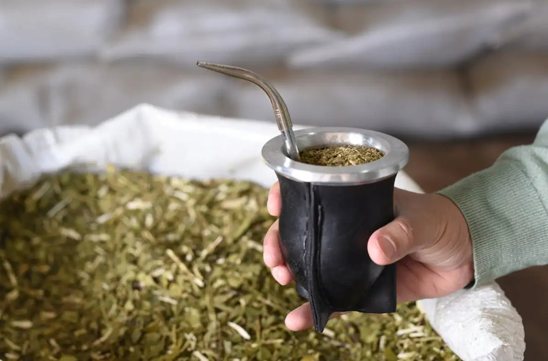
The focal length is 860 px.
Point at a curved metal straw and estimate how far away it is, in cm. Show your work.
Position in the image: (274, 100)
Opposite edges: (201, 61), (299, 160)
Apparent size = √((299 - 201)² + (160 - 61)²) = 139 px
Physical size ≈ 8.9 cm
Distance from the camera = focal length · physical size / apparent size = 860 · 8.9 / 139 = 55.1 cm
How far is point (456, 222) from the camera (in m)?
0.63
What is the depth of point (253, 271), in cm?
78.9
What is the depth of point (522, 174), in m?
0.65
